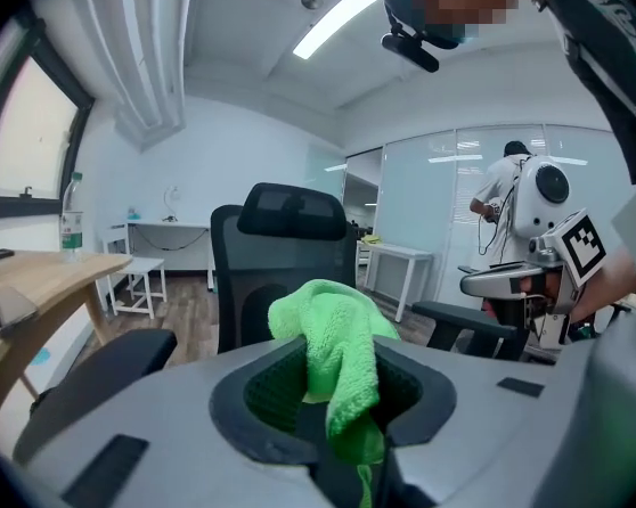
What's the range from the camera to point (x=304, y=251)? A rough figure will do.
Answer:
59cm
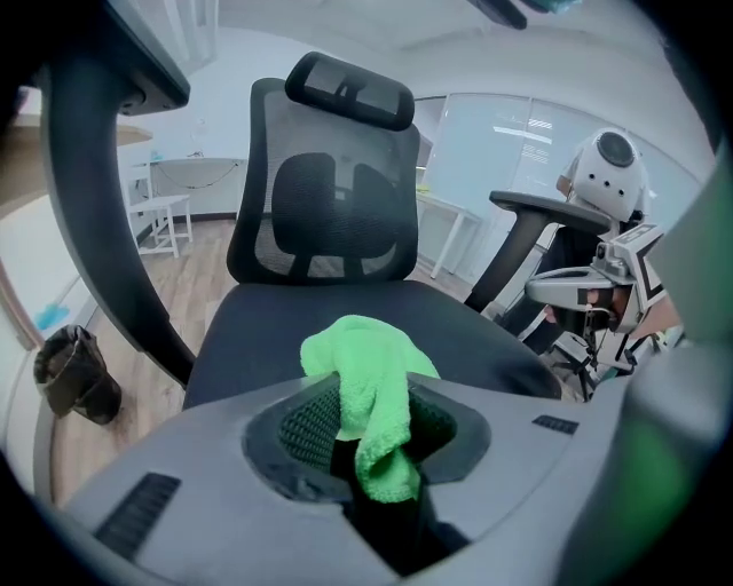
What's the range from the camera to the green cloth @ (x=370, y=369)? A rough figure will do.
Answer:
10cm
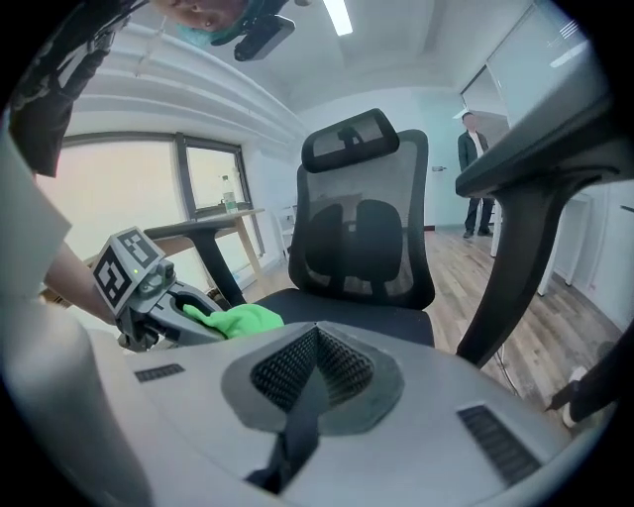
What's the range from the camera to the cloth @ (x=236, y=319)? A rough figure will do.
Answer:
18cm
